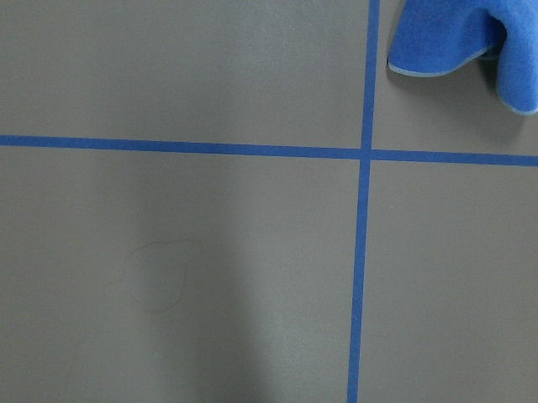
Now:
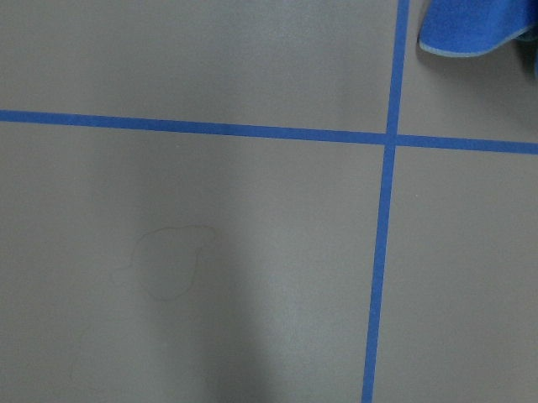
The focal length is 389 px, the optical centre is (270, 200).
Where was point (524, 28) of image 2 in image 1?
[484, 48]
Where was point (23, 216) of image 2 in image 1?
[21, 233]
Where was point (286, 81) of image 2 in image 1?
[266, 102]
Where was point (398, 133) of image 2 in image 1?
[373, 148]
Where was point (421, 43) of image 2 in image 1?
[390, 64]
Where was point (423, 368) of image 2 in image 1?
[405, 372]
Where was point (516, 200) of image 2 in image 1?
[486, 208]
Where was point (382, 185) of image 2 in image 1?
[359, 197]
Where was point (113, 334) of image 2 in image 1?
[107, 345]
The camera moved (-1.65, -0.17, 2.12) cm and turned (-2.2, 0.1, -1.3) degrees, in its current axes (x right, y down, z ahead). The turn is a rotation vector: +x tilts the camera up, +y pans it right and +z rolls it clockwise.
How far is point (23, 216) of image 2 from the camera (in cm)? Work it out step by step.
In image 1: (21, 233)
Lens distortion: small
With the camera's turn undone = (21, 233) rotated by (2.2, -0.1, 1.3) degrees = (20, 212)
Disparity in y = 212 − 216 = -4 px, too small to triangulate
Estimated depth ≈ 36.1 cm
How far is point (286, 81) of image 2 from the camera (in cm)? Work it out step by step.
In image 1: (266, 102)
Lens distortion: small
With the camera's turn undone = (266, 102) rotated by (2.2, -0.1, 1.3) degrees = (268, 86)
Disparity in x = 268 − 286 = -18 px
Pixels from centre = 268 − 270 = -2 px
Depth = (focal length × move right − pixels from centre × move ahead) / disparity = (389 × (-1.65) − (-2) × 2.12) / (-18) = (-641.85 − (-4.24)) / (-18) = -637.61 / (-18) = 35.4 cm
